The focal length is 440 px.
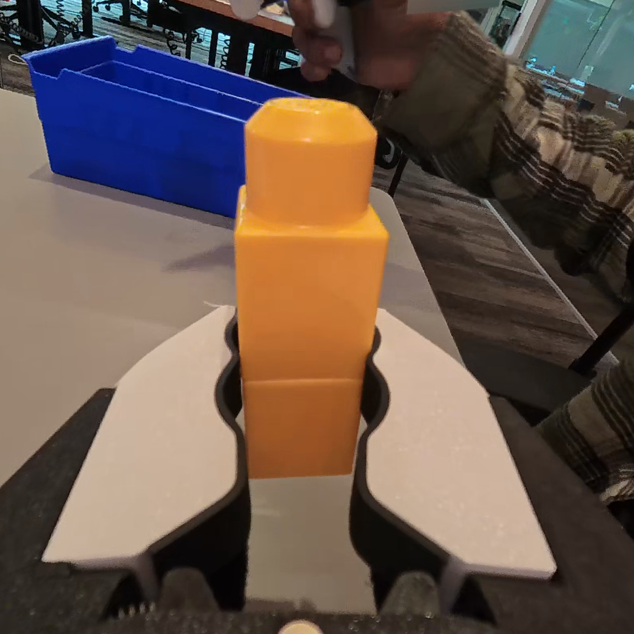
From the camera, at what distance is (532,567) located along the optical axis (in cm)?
6.1

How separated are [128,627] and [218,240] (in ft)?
1.364

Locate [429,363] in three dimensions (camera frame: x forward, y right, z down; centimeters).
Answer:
(10.2, 2.6, 1.1)

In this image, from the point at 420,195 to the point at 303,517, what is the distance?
334.3 cm

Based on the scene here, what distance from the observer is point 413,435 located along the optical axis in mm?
82

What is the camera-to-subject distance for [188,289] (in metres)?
0.363

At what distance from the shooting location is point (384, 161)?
207.4 centimetres

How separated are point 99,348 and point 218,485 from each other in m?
0.248

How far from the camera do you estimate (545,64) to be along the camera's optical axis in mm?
3752

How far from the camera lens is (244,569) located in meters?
0.197

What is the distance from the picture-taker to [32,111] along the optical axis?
0.583 m

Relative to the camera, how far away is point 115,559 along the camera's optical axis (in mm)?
59

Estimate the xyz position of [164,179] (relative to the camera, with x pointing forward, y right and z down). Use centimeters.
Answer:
(46.1, -15.7, -13.9)

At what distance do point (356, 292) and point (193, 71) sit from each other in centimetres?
59.6

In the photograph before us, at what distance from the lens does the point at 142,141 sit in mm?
436

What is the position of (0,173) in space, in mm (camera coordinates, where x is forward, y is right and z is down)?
(431, -306, -136)
